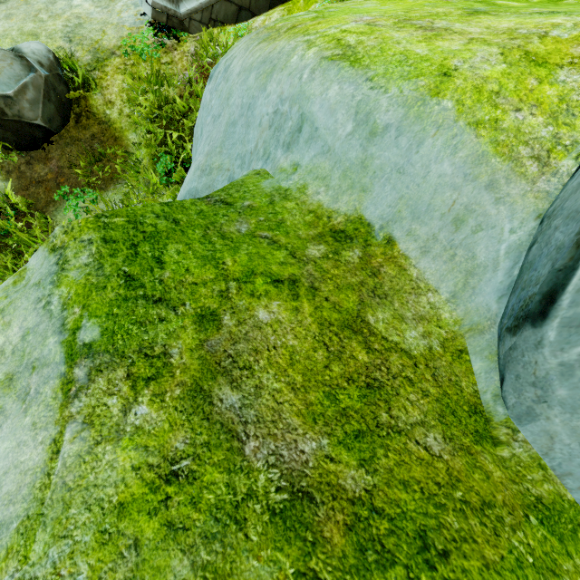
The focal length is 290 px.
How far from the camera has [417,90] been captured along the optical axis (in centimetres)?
147

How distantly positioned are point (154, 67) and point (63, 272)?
4.61 m

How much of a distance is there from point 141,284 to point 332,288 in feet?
3.01

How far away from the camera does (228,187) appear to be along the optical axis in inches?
75.6

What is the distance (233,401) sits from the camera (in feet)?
3.63

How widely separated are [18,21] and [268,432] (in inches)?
285

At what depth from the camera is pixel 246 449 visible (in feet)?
3.34

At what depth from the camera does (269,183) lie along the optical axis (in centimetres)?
185

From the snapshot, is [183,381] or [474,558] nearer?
[474,558]

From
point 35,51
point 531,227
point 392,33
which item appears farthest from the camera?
point 35,51

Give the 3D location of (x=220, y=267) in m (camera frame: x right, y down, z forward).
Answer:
(-0.35, -0.11, 1.44)

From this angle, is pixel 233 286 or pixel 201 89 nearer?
pixel 233 286

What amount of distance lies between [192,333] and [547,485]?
1410 mm

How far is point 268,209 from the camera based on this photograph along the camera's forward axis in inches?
66.3

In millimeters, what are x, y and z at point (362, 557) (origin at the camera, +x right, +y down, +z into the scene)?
(208, 771, 835)

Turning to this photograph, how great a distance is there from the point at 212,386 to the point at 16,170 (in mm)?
5088

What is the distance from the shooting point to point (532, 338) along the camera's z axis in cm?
102

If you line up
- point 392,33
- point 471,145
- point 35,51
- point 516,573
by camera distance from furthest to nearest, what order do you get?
point 35,51
point 392,33
point 471,145
point 516,573

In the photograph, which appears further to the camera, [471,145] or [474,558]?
[471,145]

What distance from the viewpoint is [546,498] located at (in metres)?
0.97

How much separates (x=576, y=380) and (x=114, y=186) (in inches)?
211

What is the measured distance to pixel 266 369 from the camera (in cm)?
117

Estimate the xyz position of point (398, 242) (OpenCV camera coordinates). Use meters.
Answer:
(0.58, -0.26, 1.56)
